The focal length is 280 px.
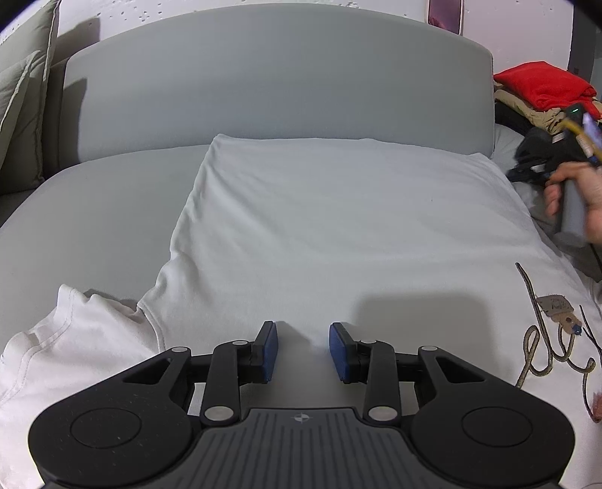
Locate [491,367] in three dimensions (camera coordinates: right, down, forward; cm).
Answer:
(11.2, 6.0, 13.0)

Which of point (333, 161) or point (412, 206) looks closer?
point (412, 206)

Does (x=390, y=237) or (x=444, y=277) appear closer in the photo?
(x=444, y=277)

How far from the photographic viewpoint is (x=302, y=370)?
0.136 metres

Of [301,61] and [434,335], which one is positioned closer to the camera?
[434,335]

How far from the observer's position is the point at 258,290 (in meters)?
0.175

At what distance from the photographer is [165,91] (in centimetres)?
34.9

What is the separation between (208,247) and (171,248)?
0.031 metres

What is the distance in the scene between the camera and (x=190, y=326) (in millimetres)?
152

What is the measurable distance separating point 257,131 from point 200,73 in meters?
0.139

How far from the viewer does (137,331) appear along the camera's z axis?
0.142 metres

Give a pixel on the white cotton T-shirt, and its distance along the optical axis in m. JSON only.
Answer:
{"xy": [338, 233], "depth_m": 0.219}

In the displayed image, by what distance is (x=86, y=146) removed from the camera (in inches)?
14.72

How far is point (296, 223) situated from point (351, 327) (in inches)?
4.13

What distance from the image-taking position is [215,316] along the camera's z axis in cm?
15.8

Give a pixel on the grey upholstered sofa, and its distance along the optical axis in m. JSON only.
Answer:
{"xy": [93, 218], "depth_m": 0.237}

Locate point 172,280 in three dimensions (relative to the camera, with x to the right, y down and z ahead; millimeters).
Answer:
(-88, 10, 178)

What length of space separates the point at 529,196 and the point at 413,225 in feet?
0.833

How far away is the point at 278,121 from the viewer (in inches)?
14.79
